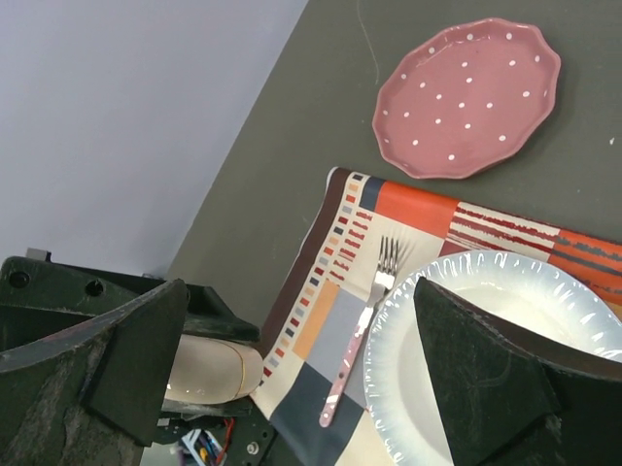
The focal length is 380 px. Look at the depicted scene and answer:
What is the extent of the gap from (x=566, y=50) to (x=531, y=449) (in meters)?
0.44

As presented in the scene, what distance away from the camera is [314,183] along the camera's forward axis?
0.53 metres

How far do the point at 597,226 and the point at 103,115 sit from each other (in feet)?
2.04

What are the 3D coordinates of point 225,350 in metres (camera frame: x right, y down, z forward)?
(-0.032, 0.043, 0.143)

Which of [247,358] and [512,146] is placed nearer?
[247,358]

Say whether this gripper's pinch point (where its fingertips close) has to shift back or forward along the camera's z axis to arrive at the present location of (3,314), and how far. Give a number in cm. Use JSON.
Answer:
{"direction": "forward", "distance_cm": 2.8}

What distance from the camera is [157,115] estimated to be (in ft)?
1.99

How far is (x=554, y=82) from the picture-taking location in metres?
0.36

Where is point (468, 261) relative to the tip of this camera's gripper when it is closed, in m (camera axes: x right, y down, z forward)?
(0.144, 0.002, 0.188)

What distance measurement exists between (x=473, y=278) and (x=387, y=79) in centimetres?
30.4

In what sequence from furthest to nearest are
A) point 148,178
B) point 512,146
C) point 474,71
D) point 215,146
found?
1. point 215,146
2. point 148,178
3. point 474,71
4. point 512,146

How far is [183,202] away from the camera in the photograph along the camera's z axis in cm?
69.1

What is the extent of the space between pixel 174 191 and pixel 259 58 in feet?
0.94

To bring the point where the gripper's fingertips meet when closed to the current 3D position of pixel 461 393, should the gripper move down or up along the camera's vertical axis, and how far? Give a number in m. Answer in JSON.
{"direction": "down", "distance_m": 0.024}

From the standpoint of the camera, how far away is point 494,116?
0.40 metres

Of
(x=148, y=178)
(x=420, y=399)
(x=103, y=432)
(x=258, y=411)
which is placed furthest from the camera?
(x=148, y=178)

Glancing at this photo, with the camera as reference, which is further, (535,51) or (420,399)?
(535,51)

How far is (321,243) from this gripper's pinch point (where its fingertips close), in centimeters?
33.7

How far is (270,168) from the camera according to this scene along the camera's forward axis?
0.59 meters

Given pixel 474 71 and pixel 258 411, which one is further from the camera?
pixel 258 411

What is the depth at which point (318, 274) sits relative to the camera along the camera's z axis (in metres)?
0.48

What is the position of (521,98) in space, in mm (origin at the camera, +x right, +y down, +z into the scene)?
(215, -140, 384)

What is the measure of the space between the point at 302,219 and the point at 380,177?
0.12 metres

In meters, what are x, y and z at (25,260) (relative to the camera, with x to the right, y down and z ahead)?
(-0.133, 0.011, 0.175)

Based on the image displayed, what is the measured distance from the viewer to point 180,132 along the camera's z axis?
64.2 centimetres

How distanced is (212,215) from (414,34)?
407 millimetres

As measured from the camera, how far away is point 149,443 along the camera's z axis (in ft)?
0.37
